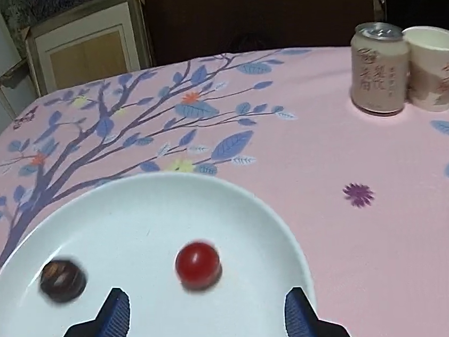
<question>Between the glossy red fruit and the can at pixel 379,48, which is further from where the shot was taken?</question>
<answer>The can.</answer>
<question>I'd like to know the width of the glossy red fruit.</question>
<answer>3cm.</answer>
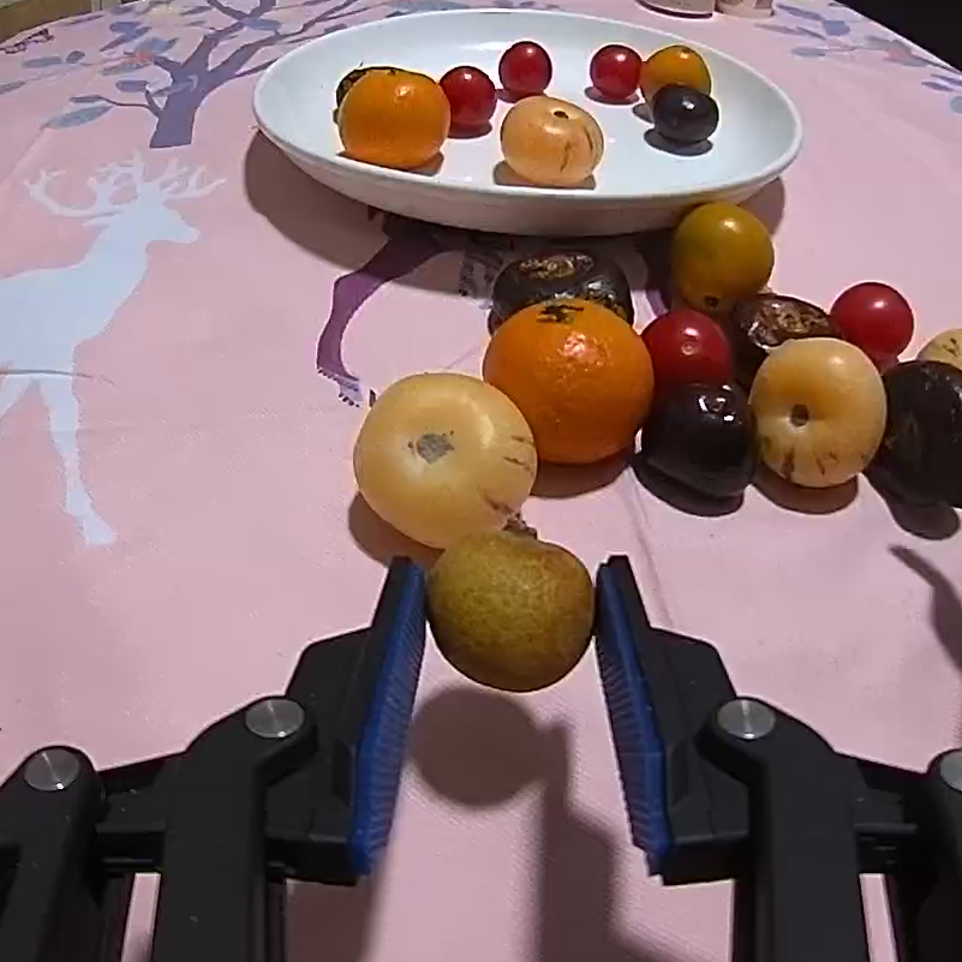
<question>Between the white plate and the pale yellow fruit at pixel 447,455, which is further from where the shot was taken?</question>
<answer>The white plate.</answer>
<question>I'd like to know the width of the pale yellow fruit at pixel 447,455.</question>
<answer>4cm.</answer>
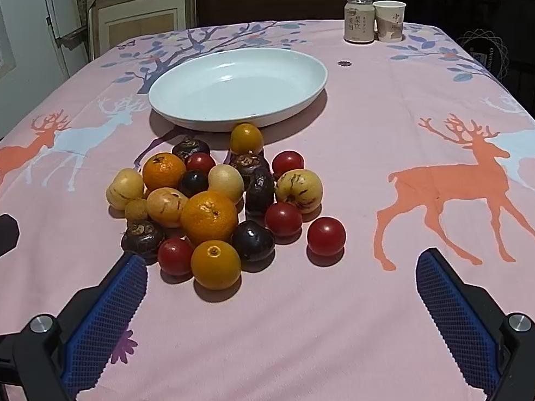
<question>Between the red tomato at pixel 325,235 and the pink deer-print cloth, which is further from where the shot was taken?</question>
<answer>The red tomato.</answer>
<question>I'd like to know the width of the red tomato at pixel 325,235.</question>
<answer>3cm.</answer>
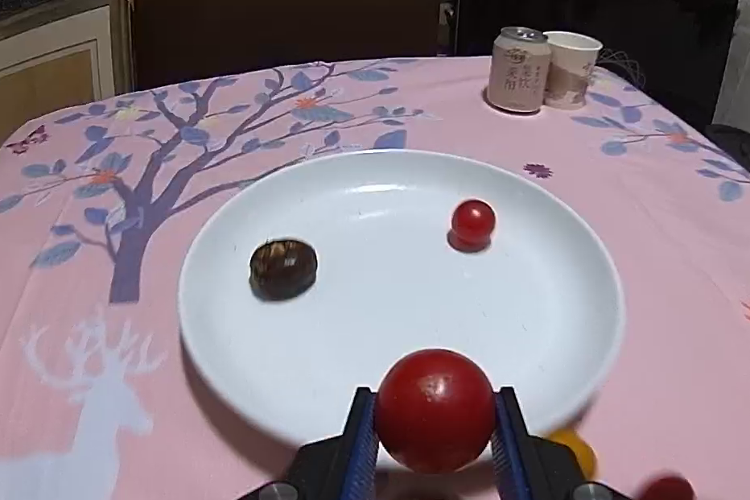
<question>Between the white oval plate and the red tomato at pixel 433,411, which is further from where the shot was taken?</question>
<answer>The white oval plate.</answer>
